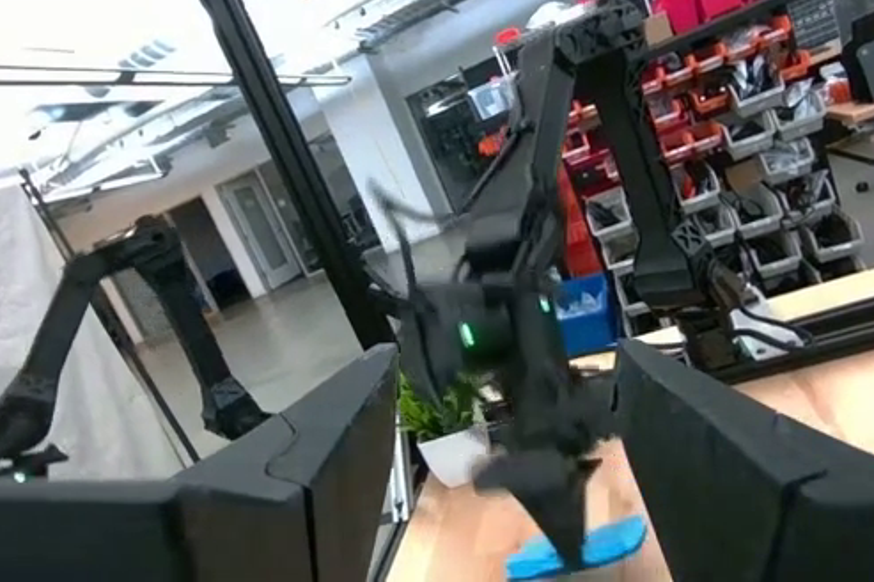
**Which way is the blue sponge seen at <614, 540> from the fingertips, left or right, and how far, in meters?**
0.116 m right

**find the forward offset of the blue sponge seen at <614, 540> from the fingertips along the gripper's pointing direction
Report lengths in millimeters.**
231 mm

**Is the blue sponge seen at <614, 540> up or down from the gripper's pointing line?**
down

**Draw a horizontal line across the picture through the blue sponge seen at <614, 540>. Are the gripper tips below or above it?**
above

